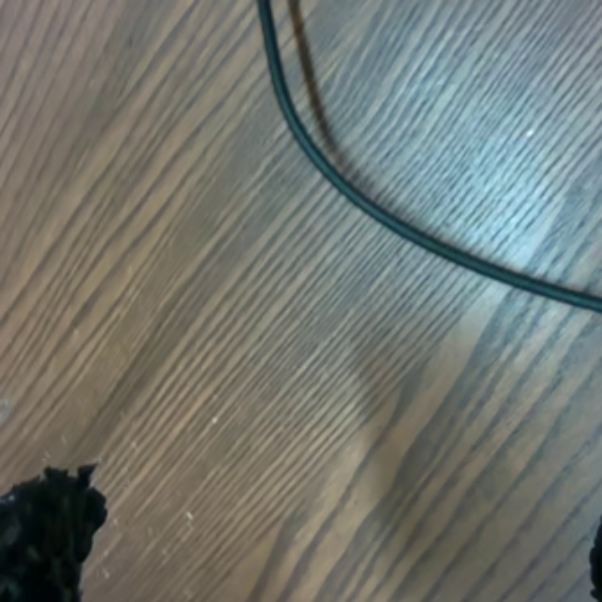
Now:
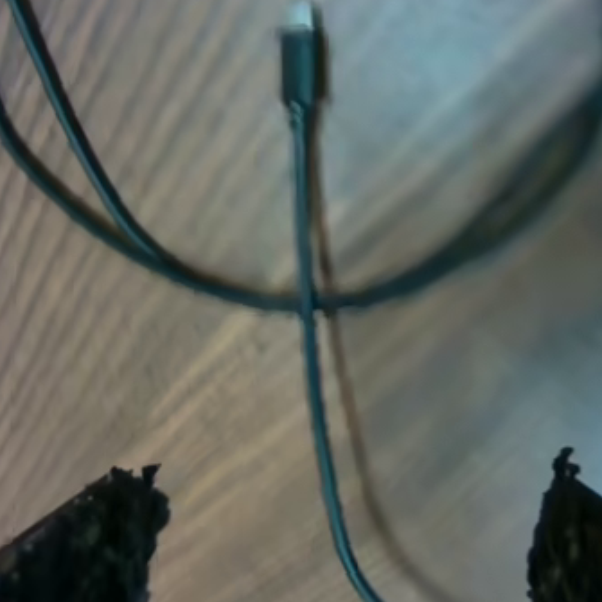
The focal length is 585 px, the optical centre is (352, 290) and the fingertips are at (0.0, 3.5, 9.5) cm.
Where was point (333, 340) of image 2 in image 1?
out of view
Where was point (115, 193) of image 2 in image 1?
out of view
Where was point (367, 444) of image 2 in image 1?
[312, 47]
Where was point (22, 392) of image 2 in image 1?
[23, 98]
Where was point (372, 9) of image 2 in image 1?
out of view
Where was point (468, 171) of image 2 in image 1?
out of view
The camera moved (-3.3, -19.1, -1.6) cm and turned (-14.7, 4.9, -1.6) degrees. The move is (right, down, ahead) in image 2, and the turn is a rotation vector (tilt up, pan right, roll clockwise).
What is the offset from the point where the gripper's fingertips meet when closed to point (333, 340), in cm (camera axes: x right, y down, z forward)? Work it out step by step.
In image 1: out of view, so can't triangulate
Estimated depth: about 18.9 cm
Right of the camera = (x - centre x) * depth / focal length = (333 - 352) * 18.9 / 585 = -0.6 cm
Down from the camera = (y - centre y) * depth / focal length = (340 - 290) * 18.9 / 585 = 1.6 cm
From the fingertips = (right, down, depth) - fingertips = (-0.6, 1.6, 18.9) - (0.0, 3.5, 9.5) = (-0.6, -1.9, 9.4) cm
If I closed now, would that point be between the fingertips? no
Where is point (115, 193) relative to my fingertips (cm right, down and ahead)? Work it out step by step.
In image 1: out of view, so can't triangulate
Estimated depth: about 19.4 cm
Right of the camera = (x - centre x) * depth / focal length = (115 - 352) * 19.4 / 585 = -7.9 cm
Down from the camera = (y - centre y) * depth / focal length = (193 - 290) * 19.4 / 585 = -3.2 cm
From the fingertips = (right, down, depth) - fingertips = (-7.9, -3.2, 19.4) - (0.0, 3.5, 9.5) = (-7.9, -6.7, 9.9) cm
If I closed now, would that point be between the fingertips? no
